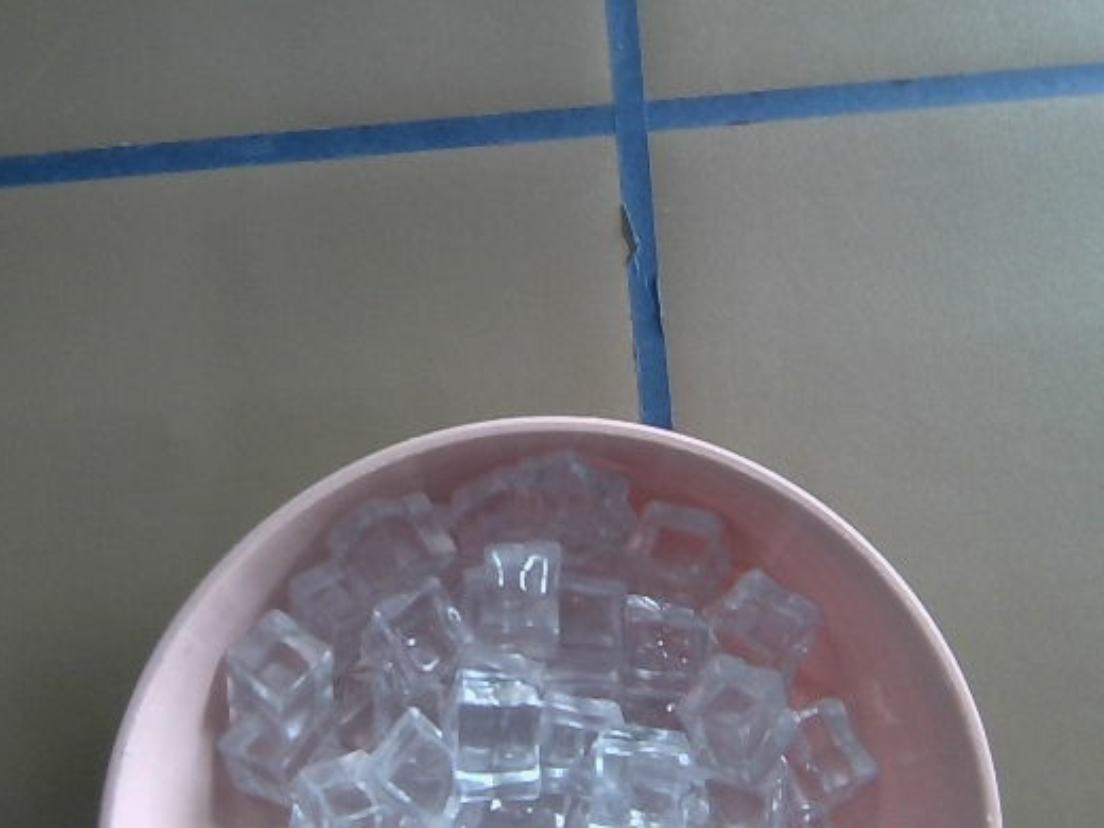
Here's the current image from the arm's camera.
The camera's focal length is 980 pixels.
Give the 3D coordinates of the ice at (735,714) relative to the camera origin, in inches, with the axis convention x right, y down, z forward.
=> (2.4, 3.0, 10.1)
